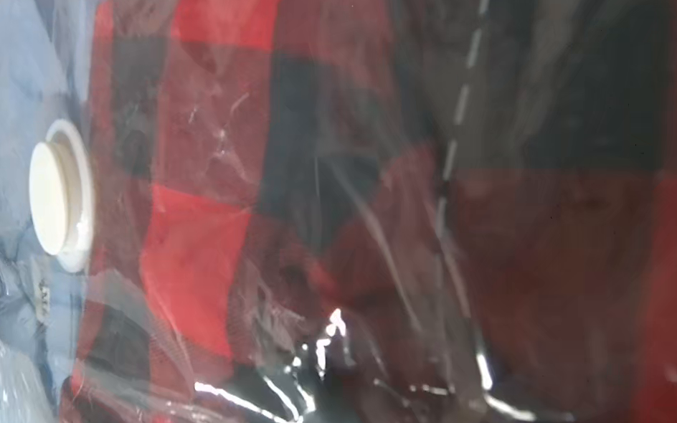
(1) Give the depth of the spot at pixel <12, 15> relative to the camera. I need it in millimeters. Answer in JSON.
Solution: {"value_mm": 229}
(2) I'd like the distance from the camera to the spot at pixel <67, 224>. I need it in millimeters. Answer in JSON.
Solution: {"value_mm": 163}
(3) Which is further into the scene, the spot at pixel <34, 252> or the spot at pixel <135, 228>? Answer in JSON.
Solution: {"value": "spot at pixel <34, 252>"}
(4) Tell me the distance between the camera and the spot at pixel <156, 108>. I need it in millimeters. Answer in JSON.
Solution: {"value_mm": 128}
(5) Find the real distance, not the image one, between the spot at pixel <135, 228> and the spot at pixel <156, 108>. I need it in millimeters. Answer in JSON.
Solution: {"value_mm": 35}
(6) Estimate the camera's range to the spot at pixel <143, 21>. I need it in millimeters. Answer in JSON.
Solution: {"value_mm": 133}
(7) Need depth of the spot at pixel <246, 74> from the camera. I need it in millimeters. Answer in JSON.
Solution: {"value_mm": 108}
